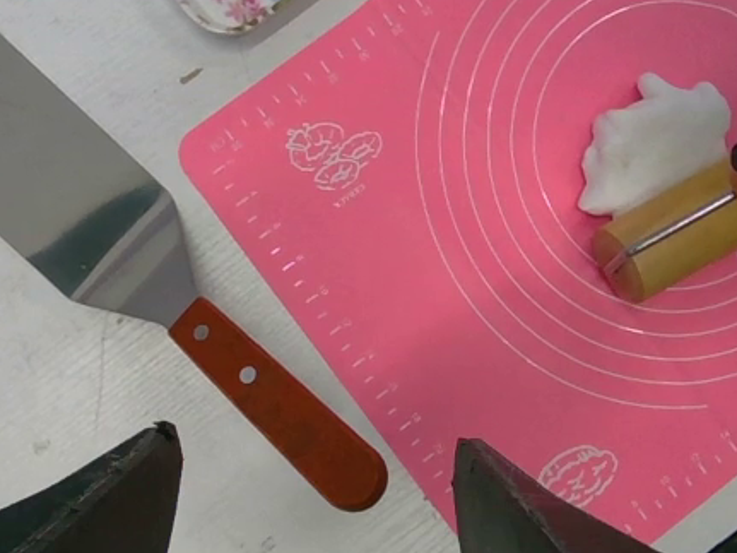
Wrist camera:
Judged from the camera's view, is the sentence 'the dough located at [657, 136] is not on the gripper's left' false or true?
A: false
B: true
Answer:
B
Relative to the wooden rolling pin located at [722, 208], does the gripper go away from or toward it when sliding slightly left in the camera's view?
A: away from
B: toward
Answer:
A
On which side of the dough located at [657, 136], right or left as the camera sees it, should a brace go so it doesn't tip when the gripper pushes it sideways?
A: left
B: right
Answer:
B
